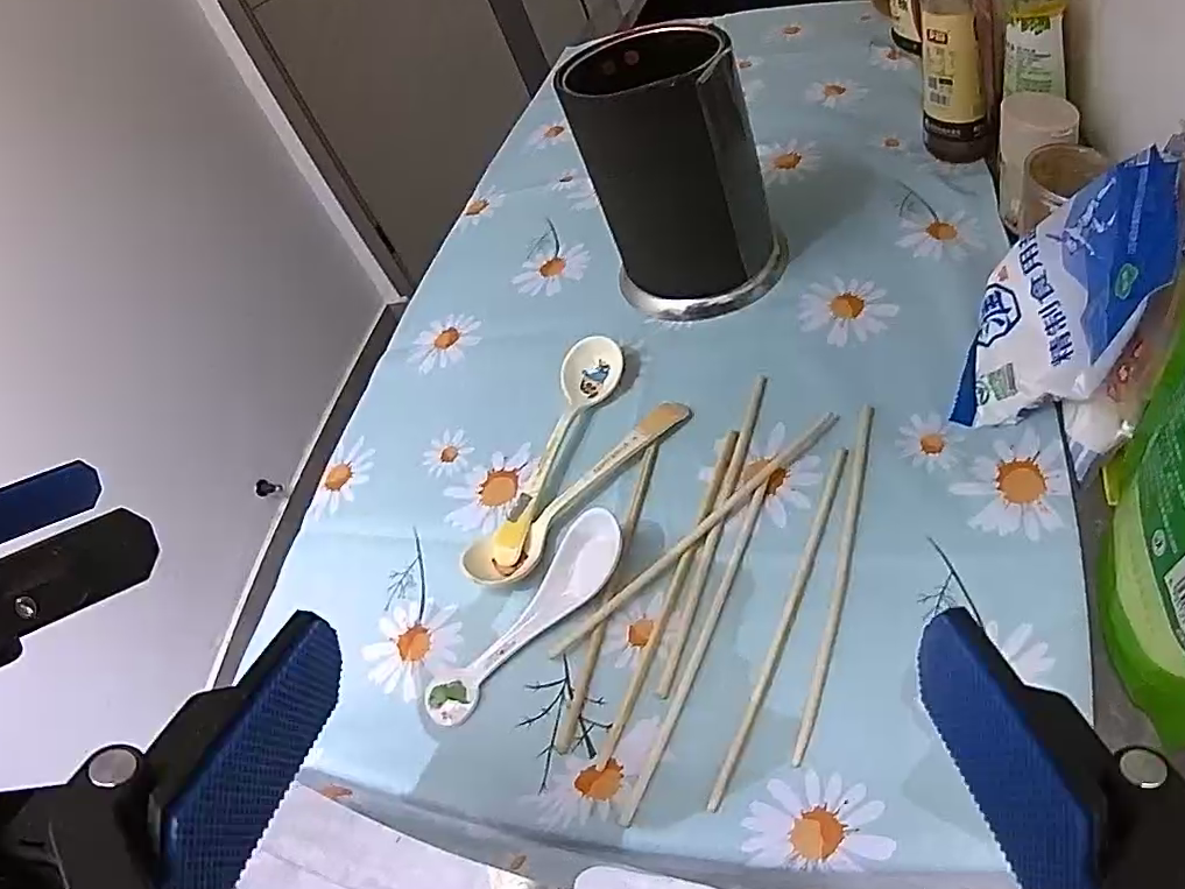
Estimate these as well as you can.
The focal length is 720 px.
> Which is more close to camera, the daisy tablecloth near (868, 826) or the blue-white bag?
daisy tablecloth
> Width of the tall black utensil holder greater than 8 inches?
no
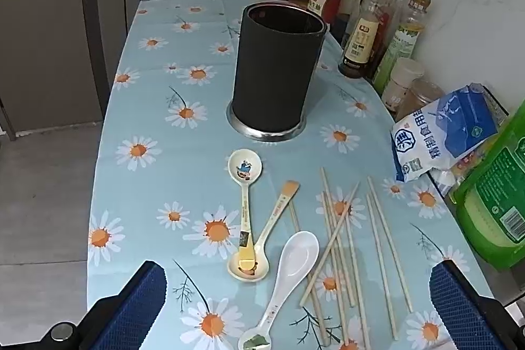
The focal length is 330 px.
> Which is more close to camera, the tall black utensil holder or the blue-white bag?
tall black utensil holder
